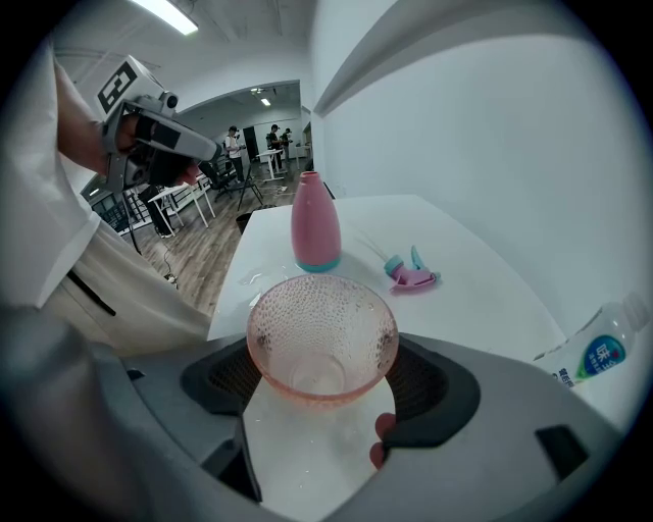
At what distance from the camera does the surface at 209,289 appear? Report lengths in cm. It's 125.4 cm away.
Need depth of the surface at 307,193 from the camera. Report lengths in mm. Maybe 199 mm.
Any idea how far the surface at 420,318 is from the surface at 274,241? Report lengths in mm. Best guess: 314 mm.
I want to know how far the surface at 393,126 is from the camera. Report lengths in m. The camera is 0.629 m from the surface at 393,126.
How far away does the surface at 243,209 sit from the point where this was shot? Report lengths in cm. That's 255.9 cm.
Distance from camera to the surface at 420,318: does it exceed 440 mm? no
